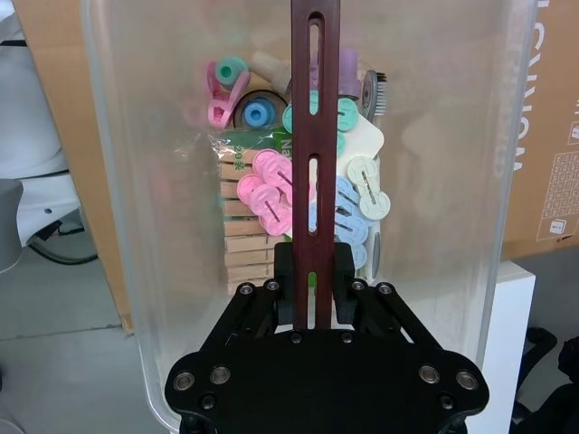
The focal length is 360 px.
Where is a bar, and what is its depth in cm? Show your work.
Pixel: (314, 136)
Edges: (292, 164), (336, 164)
Size in the image = 336 - 292 = 44 px
Actual size ≈ 1.9 cm
Distance = focal length * actual size / size in the image = 360 * 1.9 / 44 = 15.5 cm
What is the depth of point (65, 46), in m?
0.309
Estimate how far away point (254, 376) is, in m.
0.109
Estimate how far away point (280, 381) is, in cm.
10.7
